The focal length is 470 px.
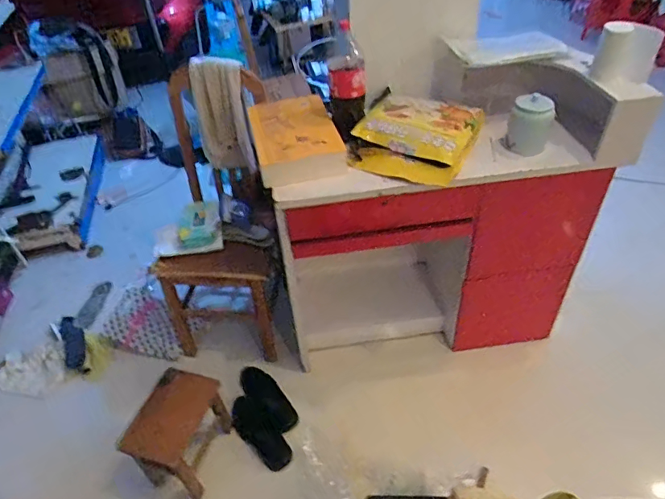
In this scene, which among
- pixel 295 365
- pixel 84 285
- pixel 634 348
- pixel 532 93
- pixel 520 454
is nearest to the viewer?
pixel 532 93

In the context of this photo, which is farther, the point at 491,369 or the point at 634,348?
the point at 491,369

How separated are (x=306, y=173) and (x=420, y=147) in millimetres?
312

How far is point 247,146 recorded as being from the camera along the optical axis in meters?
1.65

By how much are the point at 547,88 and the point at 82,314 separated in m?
1.98

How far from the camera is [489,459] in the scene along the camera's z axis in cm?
163.8

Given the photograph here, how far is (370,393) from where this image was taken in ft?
5.50

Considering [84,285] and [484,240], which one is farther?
[84,285]

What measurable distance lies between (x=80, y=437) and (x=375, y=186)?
152.2cm

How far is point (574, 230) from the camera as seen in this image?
139.5 cm

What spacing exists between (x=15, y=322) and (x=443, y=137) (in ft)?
6.25

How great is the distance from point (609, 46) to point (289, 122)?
845 millimetres

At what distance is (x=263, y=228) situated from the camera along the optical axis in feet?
5.62

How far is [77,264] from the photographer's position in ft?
7.96

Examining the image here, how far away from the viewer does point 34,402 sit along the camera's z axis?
6.077 feet

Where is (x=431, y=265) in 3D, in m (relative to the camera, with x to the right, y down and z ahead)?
(0.366, 0.061, 1.744)

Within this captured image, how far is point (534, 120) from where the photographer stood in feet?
4.26

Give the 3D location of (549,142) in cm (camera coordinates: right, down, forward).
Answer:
(59.9, -29.5, 130.9)

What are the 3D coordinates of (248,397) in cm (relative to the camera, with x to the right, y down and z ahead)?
(-29.9, 52.7, 168.2)

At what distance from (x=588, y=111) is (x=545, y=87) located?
0.12 metres

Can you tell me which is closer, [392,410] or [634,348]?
[634,348]

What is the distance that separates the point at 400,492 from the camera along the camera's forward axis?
1.40 meters

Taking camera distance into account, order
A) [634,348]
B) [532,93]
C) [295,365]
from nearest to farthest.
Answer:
[532,93] < [634,348] < [295,365]
